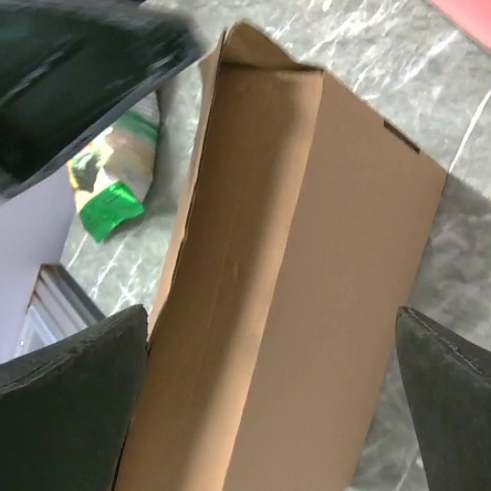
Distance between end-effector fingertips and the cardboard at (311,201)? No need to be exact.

about 6 cm

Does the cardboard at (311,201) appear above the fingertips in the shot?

yes

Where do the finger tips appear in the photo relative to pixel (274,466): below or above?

above

